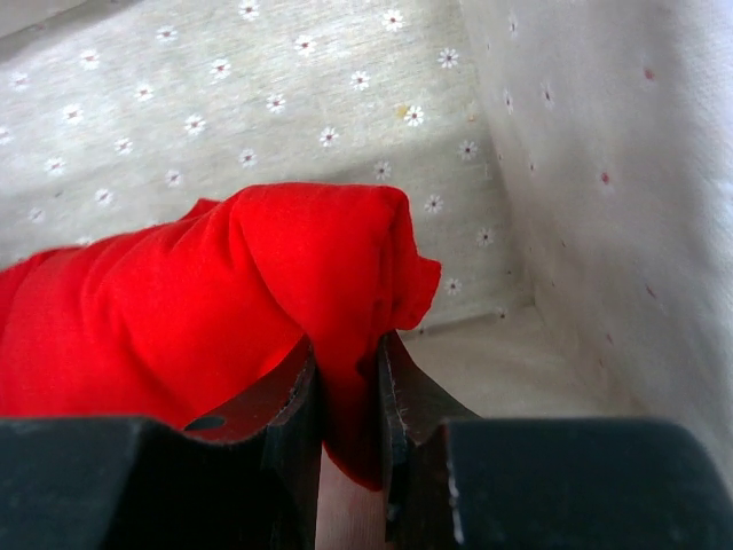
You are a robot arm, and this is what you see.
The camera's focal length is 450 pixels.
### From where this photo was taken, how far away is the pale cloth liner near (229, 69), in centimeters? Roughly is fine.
24 cm

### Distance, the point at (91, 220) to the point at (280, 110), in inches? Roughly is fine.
5 in

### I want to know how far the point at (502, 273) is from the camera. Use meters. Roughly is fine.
0.25 m

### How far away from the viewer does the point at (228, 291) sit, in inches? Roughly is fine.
6 in

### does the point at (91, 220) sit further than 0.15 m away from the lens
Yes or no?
yes

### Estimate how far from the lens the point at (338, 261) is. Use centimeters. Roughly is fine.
12 cm

